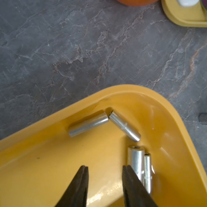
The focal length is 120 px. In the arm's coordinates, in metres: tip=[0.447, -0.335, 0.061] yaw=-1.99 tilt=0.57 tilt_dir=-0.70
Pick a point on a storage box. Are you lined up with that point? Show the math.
Storage box: pixel (178, 136)
Going straight down, the gripper lands at: (98, 151)
Gap right in the picture ≈ 0.059 m
Gap up in the picture ≈ 0.024 m
Picture right, in the arm's axes = (cos(yaw), sin(yaw)) = (cos(-1.99), sin(-1.99)) = (-0.407, -0.913)
Picture up, in the arm's axes = (-sin(yaw), cos(yaw)) = (0.913, -0.407)
Move = gap right × picture right + gap up × picture up = 0.059 × (-0.407, -0.913) + 0.024 × (0.913, -0.407) = (-0.002, -0.064) m
Goal = tip + move = (0.447, -0.335) + (-0.002, -0.064) = (0.445, -0.399) m
Distance to move = √((-0.002)² + (-0.064)²) = 0.064 m
Lined up (within 0.02 m)? 0.064 ≥ 0.02, so no
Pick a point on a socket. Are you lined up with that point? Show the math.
Socket: pixel (135, 157)
Going straight down, the gripper lands at: (98, 151)
Gap right in the picture ≈ 0.041 m
Gap up in the picture ≈ -0.005 m
Picture right, in the arm's axes = (cos(yaw), sin(yaw)) = (cos(-1.99), sin(-1.99)) = (-0.407, -0.913)
Picture up, in the arm's axes = (-sin(yaw), cos(yaw)) = (0.913, -0.407)
Move = gap right × picture right + gap up × picture up = 0.041 × (-0.407, -0.913) + (-0.005) × (0.913, -0.407) = (-0.021, -0.035) m
Goal = tip + move = (0.447, -0.335) + (-0.021, -0.035) = (0.426, -0.370) m
Distance to move = √((-0.021)² + (-0.035)²) = 0.041 m
Lined up (within 0.02 m)? 0.041 ≥ 0.02, so no
